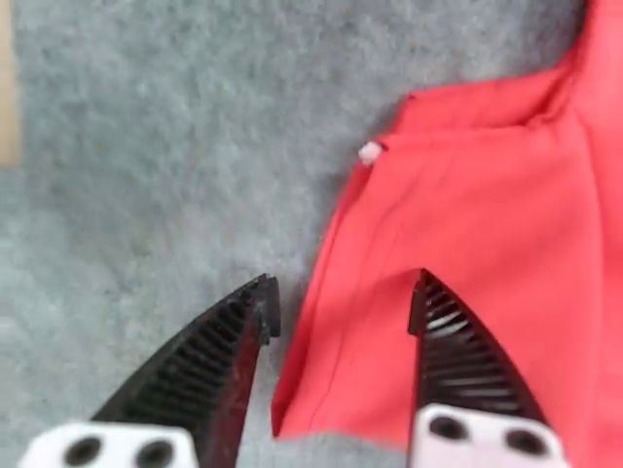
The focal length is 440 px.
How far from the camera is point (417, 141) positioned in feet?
0.361

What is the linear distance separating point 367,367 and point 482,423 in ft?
0.211

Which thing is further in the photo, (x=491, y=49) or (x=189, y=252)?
(x=189, y=252)

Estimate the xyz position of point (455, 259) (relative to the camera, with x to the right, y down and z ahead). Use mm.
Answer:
(41, 9, 121)

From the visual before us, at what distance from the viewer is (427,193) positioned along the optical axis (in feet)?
0.379

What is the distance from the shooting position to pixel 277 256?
0.130 m

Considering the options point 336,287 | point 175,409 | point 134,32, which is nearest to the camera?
point 175,409

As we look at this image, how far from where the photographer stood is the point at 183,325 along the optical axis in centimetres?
14.3

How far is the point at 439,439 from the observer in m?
0.073

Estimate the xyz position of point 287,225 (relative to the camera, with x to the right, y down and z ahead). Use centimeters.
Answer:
(-0.5, -0.1, 12.5)

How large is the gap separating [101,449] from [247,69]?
8.4 cm

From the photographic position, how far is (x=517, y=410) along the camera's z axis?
0.078 metres

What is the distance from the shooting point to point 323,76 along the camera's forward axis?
0.106 m

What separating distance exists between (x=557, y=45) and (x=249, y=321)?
9.6 centimetres

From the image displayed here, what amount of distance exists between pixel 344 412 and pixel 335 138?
8.9 cm

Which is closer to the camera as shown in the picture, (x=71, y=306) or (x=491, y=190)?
(x=491, y=190)

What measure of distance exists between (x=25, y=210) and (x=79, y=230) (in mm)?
15

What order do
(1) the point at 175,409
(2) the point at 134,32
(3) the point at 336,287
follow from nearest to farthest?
(1) the point at 175,409 → (2) the point at 134,32 → (3) the point at 336,287

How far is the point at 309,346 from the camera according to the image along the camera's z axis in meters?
0.137

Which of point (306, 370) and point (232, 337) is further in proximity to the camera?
point (306, 370)

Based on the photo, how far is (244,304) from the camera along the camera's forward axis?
0.114 metres

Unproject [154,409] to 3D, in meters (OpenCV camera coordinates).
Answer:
(-0.028, 0.033, 0.082)
